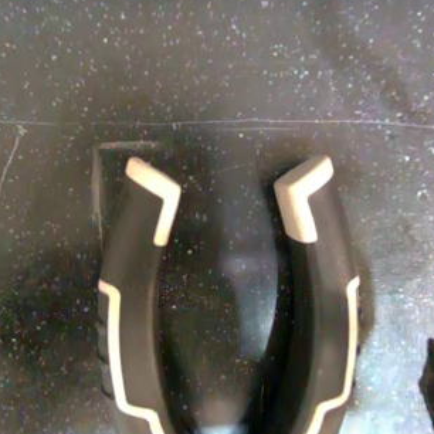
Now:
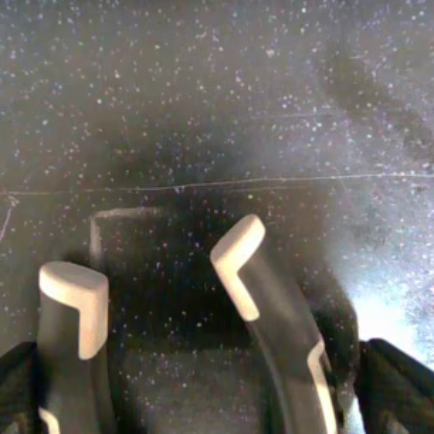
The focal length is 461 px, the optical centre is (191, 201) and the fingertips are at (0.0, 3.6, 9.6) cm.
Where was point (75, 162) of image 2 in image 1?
[81, 96]
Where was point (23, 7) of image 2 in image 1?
out of view
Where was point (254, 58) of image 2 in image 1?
[249, 8]
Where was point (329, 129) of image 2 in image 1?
[315, 77]
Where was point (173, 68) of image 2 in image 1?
[175, 13]
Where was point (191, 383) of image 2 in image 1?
[180, 304]
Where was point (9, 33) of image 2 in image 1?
out of view
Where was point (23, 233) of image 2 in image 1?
[29, 160]
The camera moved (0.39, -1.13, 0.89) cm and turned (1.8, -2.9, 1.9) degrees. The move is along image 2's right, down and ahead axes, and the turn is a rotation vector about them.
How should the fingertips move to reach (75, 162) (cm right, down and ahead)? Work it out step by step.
Match in image 1: (81, 96)
Lens distortion: small
Without the rotation = (81, 96) rotated by (-1.8, 2.9, -1.9) degrees = (103, 115)
Shift in y = 115 − 162 = -47 px
Pixels from centre = 115 − 201 = -86 px
Depth = (focal length × move down − pixels from centre × move ahead) / shift = (461 × (-1.13) − (-86) × 0.89) / (-47) = (-520.93 − (-76.54)) / (-47) = -444.39 / (-47) = 9.5 cm
Right of the camera = (x − centre x) × depth / focal length = (75 − 191) × 9.5 / 461 = -2.4 cm
Down from the camera = (y − centre y) × depth / focal length = (162 − 201) × 9.5 / 461 = -0.8 cm
Offset = (right, down, depth) − fingertips = (-2.4, -0.8, 9.5) − (0.0, 3.6, 9.6) = (-2.4, -4.4, -0.1) cm
Would the fingertips close on that exact spot? no
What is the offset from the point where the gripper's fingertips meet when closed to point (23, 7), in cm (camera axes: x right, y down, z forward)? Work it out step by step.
Match in image 1: out of view, so can't triangulate
Estimated depth ≈ 9.3 cm
Right of the camera = (x − centre x) × depth / focal length = (23 − 191) × 9.3 / 461 = -3.4 cm
Down from the camera = (y − centre y) × depth / focal length = (7 − 201) × 9.3 / 461 = -3.9 cm
Offset = (right, down, depth) − fingertips = (-3.4, -3.9, 9.3) − (0.0, 3.6, 9.6) = (-3.4, -7.5, -0.3) cm
Would the fingertips close on that exact spot? no
